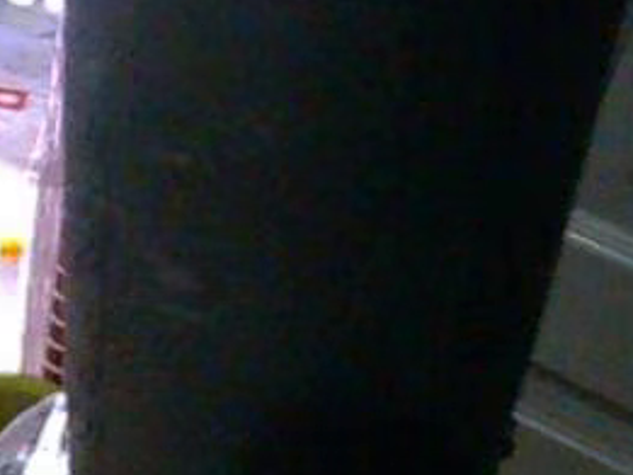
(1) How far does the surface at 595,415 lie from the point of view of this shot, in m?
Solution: ~0.544 meters
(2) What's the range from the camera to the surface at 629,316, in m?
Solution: ~0.515 meters
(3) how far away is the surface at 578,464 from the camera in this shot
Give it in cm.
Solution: ~55.9 centimeters
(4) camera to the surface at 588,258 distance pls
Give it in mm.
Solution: ~511 millimeters
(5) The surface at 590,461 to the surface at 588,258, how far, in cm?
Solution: ~12.1 centimeters
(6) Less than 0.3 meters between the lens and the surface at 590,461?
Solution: no
